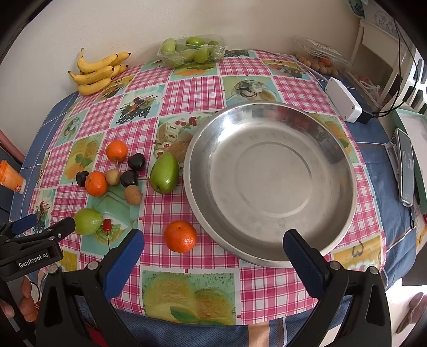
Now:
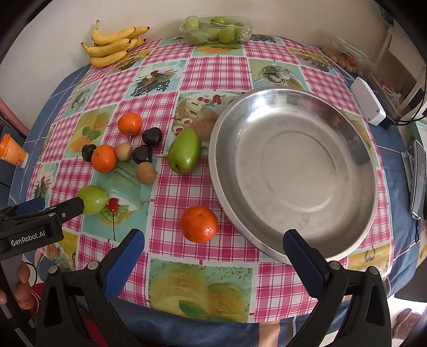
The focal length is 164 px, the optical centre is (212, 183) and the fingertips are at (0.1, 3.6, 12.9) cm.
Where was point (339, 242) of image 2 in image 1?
[319, 242]
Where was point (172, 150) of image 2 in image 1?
[152, 173]
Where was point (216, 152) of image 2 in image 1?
[190, 171]
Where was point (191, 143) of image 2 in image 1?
[169, 165]
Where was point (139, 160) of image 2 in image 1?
[126, 183]
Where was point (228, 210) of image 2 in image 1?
[202, 222]
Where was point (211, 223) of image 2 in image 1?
[190, 235]
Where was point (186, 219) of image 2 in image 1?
[167, 232]
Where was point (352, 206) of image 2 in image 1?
[331, 205]
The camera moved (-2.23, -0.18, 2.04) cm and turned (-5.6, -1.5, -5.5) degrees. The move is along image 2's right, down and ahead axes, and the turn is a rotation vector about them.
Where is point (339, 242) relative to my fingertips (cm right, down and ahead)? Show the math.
Same point in image 1: (319, 242)
Lens distortion: too large to triangulate
Estimated depth ≈ 13.5 cm
Right of the camera ≈ 14.3 cm
Down from the camera ≈ 6.7 cm
Offset = (right, down, depth) - fingertips = (14.3, 6.7, 13.5) - (0.1, 3.6, 12.9) = (14.2, 3.1, 0.6) cm
If I closed now, would that point be between the fingertips? no
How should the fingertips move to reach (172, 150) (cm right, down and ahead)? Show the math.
Same point in image 1: (152, 173)
Lens distortion: too large to triangulate
Estimated depth ≈ 16.9 cm
Right of the camera ≈ -4.3 cm
Down from the camera ≈ -3.5 cm
Offset = (right, down, depth) - fingertips = (-4.3, -3.5, 16.9) - (0.1, 3.6, 12.9) = (-4.4, -7.1, 4.0) cm
If I closed now, would that point be between the fingertips? no
